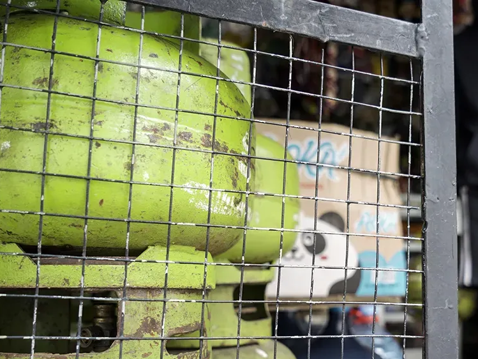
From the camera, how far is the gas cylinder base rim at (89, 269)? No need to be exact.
59 cm
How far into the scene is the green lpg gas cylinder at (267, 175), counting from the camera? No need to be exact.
84 cm
